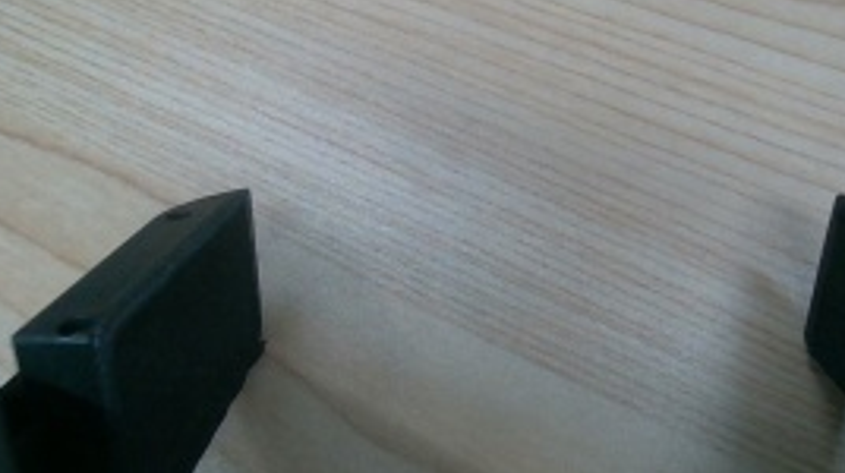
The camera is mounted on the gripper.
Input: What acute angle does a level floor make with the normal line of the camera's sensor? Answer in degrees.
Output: 65
